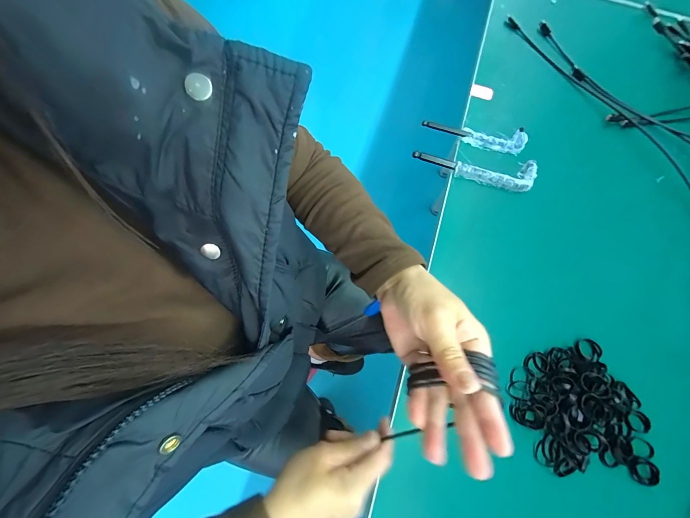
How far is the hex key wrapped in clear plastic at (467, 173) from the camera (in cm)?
43.8
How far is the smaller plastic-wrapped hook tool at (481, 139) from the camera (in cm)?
45.9
